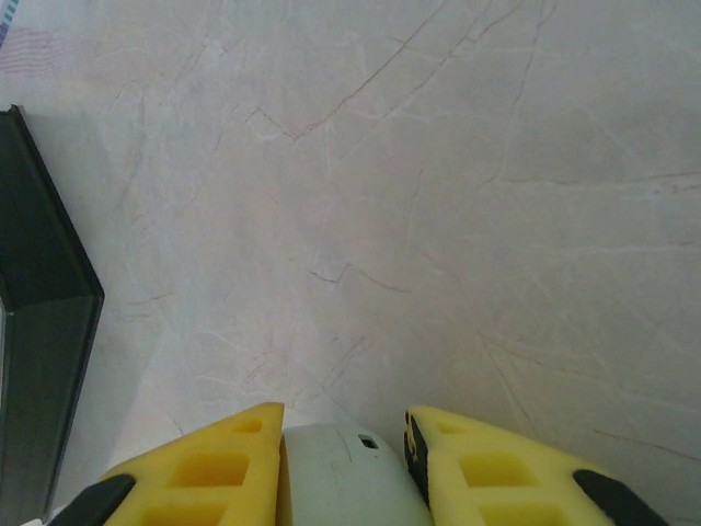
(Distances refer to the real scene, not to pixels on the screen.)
The direct distance between the point at (291, 111) and the point at (55, 76) works out to 0.206 meters.
Looking at the point at (613, 239) and the point at (291, 111), the camera sits closer to the point at (613, 239).
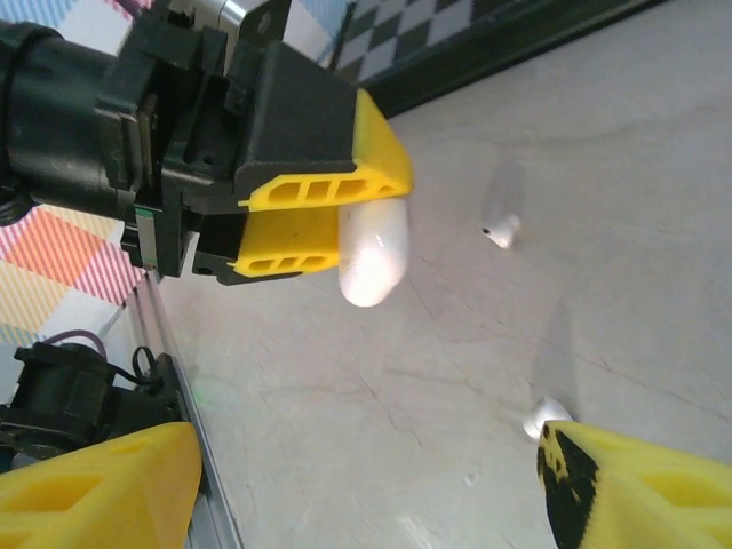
The direct distance between the point at (490, 117) and the point at (374, 412) works out to 0.246 meters.
Looking at the point at (61, 89) and the point at (519, 267), the camera sits closer to the point at (61, 89).
